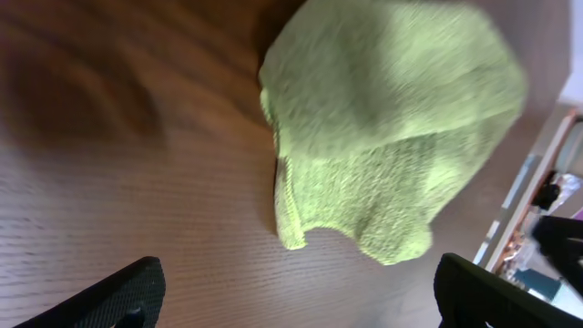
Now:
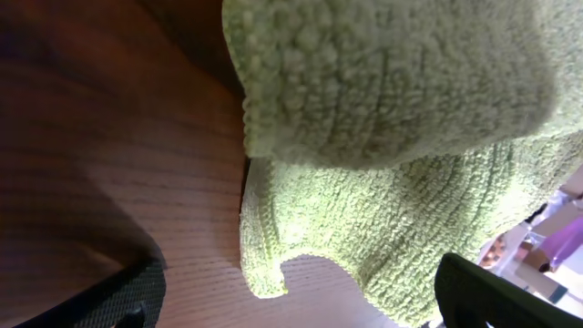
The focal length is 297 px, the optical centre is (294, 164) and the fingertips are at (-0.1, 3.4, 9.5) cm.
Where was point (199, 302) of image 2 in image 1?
[253, 257]
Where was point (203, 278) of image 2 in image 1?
[255, 240]
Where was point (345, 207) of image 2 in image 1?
[339, 190]
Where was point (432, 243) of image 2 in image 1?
[391, 203]
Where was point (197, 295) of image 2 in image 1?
[252, 252]
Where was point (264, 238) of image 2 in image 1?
[289, 207]
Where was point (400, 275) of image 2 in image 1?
[377, 228]
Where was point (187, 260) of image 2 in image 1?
[243, 227]
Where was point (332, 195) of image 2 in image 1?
[330, 183]
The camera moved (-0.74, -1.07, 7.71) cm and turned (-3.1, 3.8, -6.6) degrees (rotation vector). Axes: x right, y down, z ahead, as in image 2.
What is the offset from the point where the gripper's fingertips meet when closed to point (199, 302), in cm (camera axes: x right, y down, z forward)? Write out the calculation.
Same point in image 1: (253, 257)
Lens distortion: small
With the camera's turn undone = (253, 257) rotated by (3.1, -3.8, 6.6) degrees = (224, 234)
Shift in y = 234 − 302 = -68 px
Pixels from centre = 234 − 164 = 70 px
Depth = (focal length × move down − pixels from centre × move ahead) / shift = (297 × (-1.07) − 70 × 7.71) / (-68) = (-317.79 − 539.7) / (-68) = -857.49 / (-68) = 12.6 cm
Right of the camera = (x − centre x) × depth / focal length = (199 − 294) × 12.6 / 297 = -4.0 cm
Down from the camera = (y − centre y) × depth / focal length = (302 − 164) × 12.6 / 297 = 5.9 cm
From the fingertips = (right, down, depth) − fingertips = (-4.0, 5.9, 12.6) − (-0.1, 3.4, 9.5) = (-3.9, 2.5, 3.1) cm
Between the fingers? no
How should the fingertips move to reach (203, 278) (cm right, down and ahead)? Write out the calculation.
Same point in image 1: (255, 240)
Lens distortion: small
With the camera's turn undone = (255, 240) rotated by (3.1, -3.8, 6.6) degrees = (228, 218)
Shift in y = 218 − 278 = -60 px
Pixels from centre = 218 − 164 = 54 px
Depth = (focal length × move down − pixels from centre × move ahead) / shift = (297 × (-1.07) − 54 × 7.71) / (-60) = (-317.79 − 416.34) / (-60) = -734.13 / (-60) = 12.2 cm
Right of the camera = (x − centre x) × depth / focal length = (203 − 294) × 12.2 / 297 = -3.7 cm
Down from the camera = (y − centre y) × depth / focal length = (278 − 164) × 12.2 / 297 = 4.7 cm
From the fingertips = (right, down, depth) − fingertips = (-3.7, 4.7, 12.2) − (-0.1, 3.4, 9.5) = (-3.6, 1.3, 2.7) cm
Between the fingers? no
